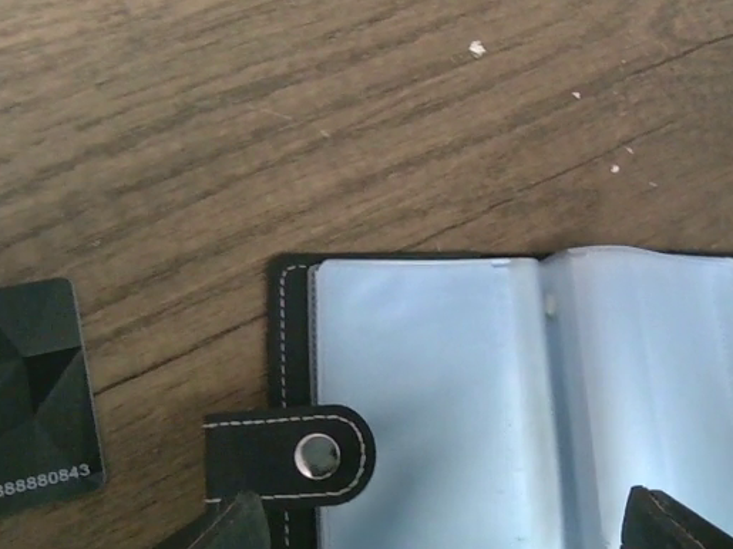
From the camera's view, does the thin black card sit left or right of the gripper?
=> left
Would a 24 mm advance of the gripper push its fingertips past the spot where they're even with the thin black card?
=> no
